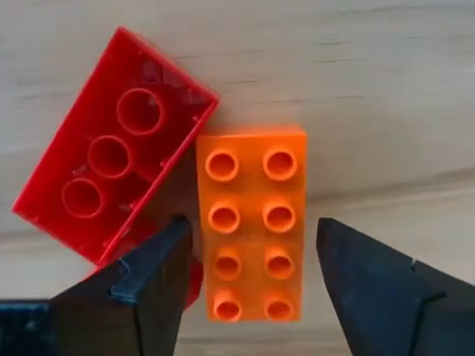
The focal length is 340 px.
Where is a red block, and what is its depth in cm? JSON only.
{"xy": [137, 116], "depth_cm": 9.8}
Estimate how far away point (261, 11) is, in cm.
10.2
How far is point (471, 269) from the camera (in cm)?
12.4
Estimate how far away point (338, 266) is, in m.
0.09
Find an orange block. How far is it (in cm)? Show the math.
Location: (251, 162)
Opposite edges: (202, 225), (303, 223)
Apparent size = sqrt((303 - 202)^2 + (225 - 223)^2) = 101 px
True size: about 2.9 cm
Distance from the camera = focal length * true size / apparent size = 340 * 2.9 / 101 = 9.8 cm
